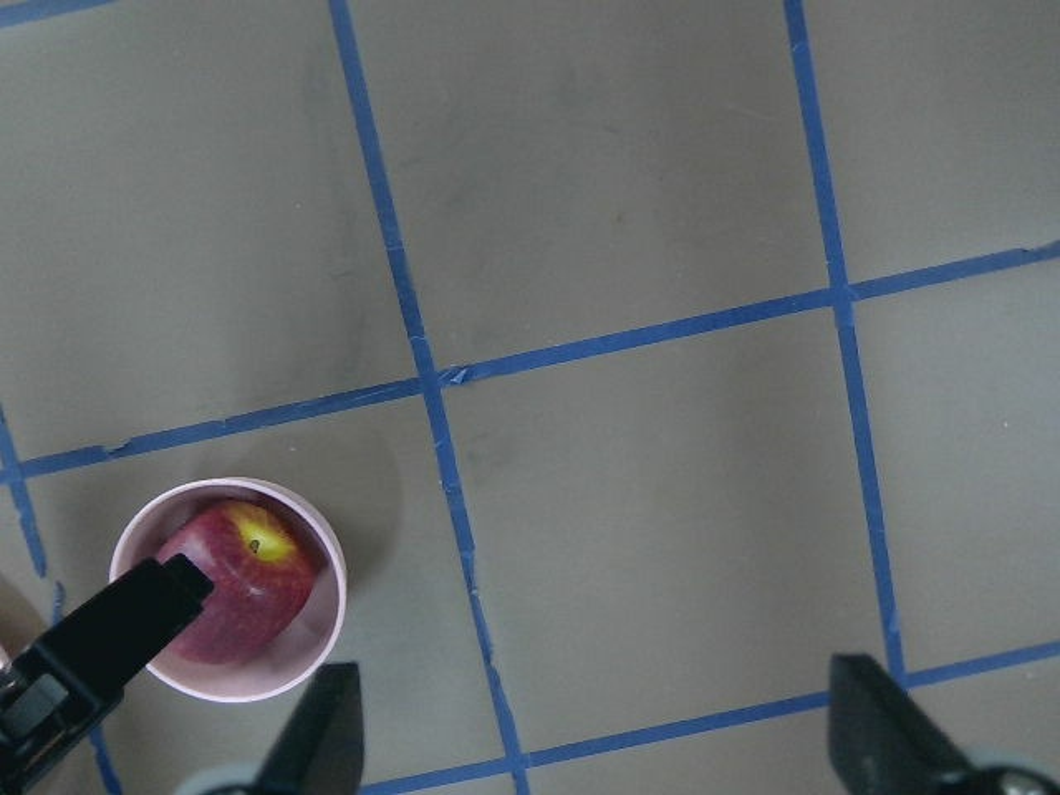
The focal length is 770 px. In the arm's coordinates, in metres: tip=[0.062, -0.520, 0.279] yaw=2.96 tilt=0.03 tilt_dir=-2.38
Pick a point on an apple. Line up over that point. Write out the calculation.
Apple: pixel (259, 570)
Spot straight below the gripper: (549, 463)
Offset right in the image ≈ -0.149 m
Offset up in the image ≈ -0.042 m
Image right, in the arm's axes = (cos(yaw), sin(yaw)) = (cos(2.96), sin(2.96)) = (-0.984, 0.181)
Image up, in the arm's axes = (-sin(yaw), cos(yaw)) = (-0.181, -0.984)
Move = offset right · image right + offset up · image up = -0.149 · (-0.984, 0.181) + (-0.042) · (-0.181, -0.984) = (0.154, 0.014) m
Goal = tip + move = (0.062, -0.520) + (0.154, 0.014) = (0.216, -0.506) m
Distance to move = √(0.154² + 0.014²) = 0.155 m
Lined up before the move (within 0.02 m)? 0.155 ≥ 0.02, so no
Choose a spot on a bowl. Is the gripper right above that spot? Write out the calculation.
Bowl: pixel (289, 661)
Spot straight below the gripper: (549, 463)
Offset right in the image ≈ -0.143 m
Offset up in the image ≈ -0.097 m
Image right, in the arm's axes = (cos(yaw), sin(yaw)) = (cos(2.96), sin(2.96)) = (-0.984, 0.181)
Image up, in the arm's axes = (-sin(yaw), cos(yaw)) = (-0.181, -0.984)
Move = offset right · image right + offset up · image up = -0.143 · (-0.984, 0.181) + (-0.097) · (-0.181, -0.984) = (0.158, 0.070) m
Goal = tip + move = (0.062, -0.520) + (0.158, 0.070) = (0.220, -0.450) m
Distance to move = √(0.158² + 0.070²) = 0.173 m
Lined up (within 0.02 m)? 0.173 ≥ 0.02, so no
